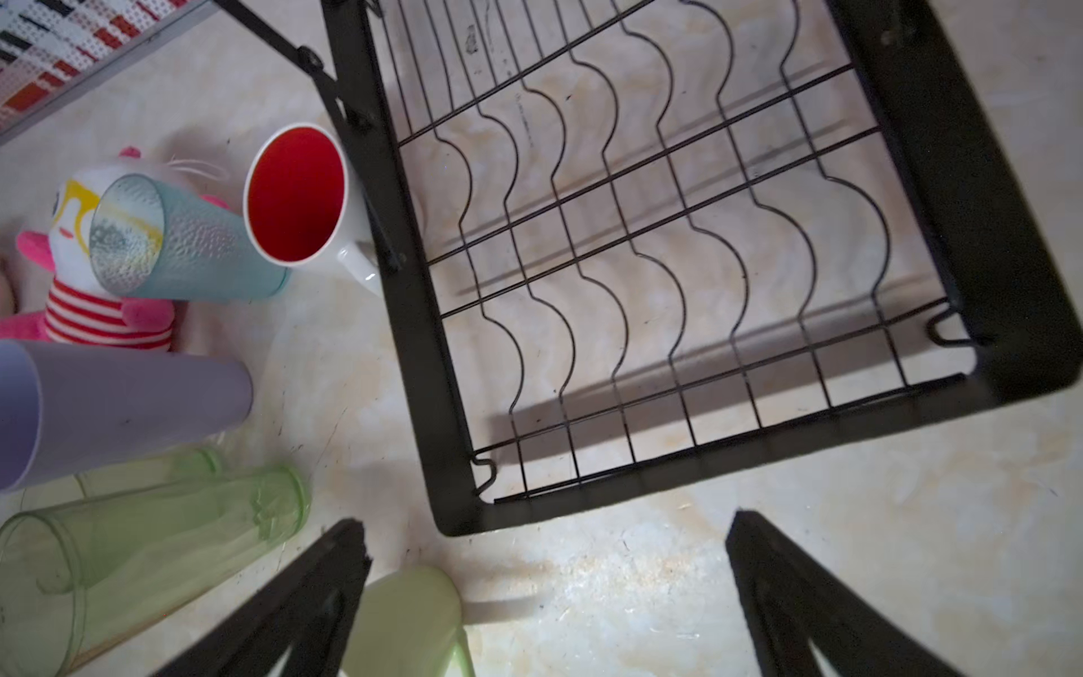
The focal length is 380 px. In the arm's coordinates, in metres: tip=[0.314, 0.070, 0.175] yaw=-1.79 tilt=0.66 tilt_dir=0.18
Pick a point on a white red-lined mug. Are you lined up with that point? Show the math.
White red-lined mug: at (306, 212)
Spot straight below the gripper: (618, 450)
Gap right in the image ≈ -0.219 m
Gap up in the image ≈ 0.157 m
Image right, in the arm's axes = (cos(yaw), sin(yaw)) = (cos(-1.79), sin(-1.79)) = (-0.217, -0.976)
Image up, in the arm's axes = (-sin(yaw), cos(yaw)) = (0.976, -0.217)
Move = gap right × image right + gap up × image up = -0.219 × (-0.217, -0.976) + 0.157 × (0.976, -0.217) = (0.201, 0.180) m
Target = tip + move = (0.314, 0.070) + (0.201, 0.180) = (0.515, 0.250) m
Distance to move = √(0.201² + 0.180²) = 0.270 m
Lined up (within 0.02 m)? 0.270 ≥ 0.02, so no
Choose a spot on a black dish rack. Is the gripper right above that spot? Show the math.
Black dish rack: at (908, 40)
Spot straight below the gripper: (618, 450)
Gap right in the image ≈ 0.144 m
Gap up in the image ≈ 0.190 m
Image right, in the arm's axes = (cos(yaw), sin(yaw)) = (cos(-1.79), sin(-1.79)) = (-0.217, -0.976)
Image up, in the arm's axes = (-sin(yaw), cos(yaw)) = (0.976, -0.217)
Move = gap right × image right + gap up × image up = 0.144 × (-0.217, -0.976) + 0.190 × (0.976, -0.217) = (0.154, -0.182) m
Target = tip + move = (0.314, 0.070) + (0.154, -0.182) = (0.468, -0.112) m
Distance to move = √(0.154² + (-0.182)²) = 0.238 m
Lined up (within 0.02 m)? 0.238 ≥ 0.02, so no
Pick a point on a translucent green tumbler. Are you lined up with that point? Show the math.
Translucent green tumbler: at (107, 562)
Spot straight below the gripper: (618, 450)
Gap right in the image ≈ -0.258 m
Gap up in the image ≈ -0.050 m
Image right, in the arm's axes = (cos(yaw), sin(yaw)) = (cos(-1.79), sin(-1.79)) = (-0.217, -0.976)
Image up, in the arm's axes = (-sin(yaw), cos(yaw)) = (0.976, -0.217)
Move = gap right × image right + gap up × image up = -0.258 × (-0.217, -0.976) + (-0.050) × (0.976, -0.217) = (0.007, 0.263) m
Target = tip + move = (0.314, 0.070) + (0.007, 0.263) = (0.321, 0.333) m
Distance to move = √(0.007² + 0.263²) = 0.263 m
Lined up (within 0.02 m)? 0.263 ≥ 0.02, so no
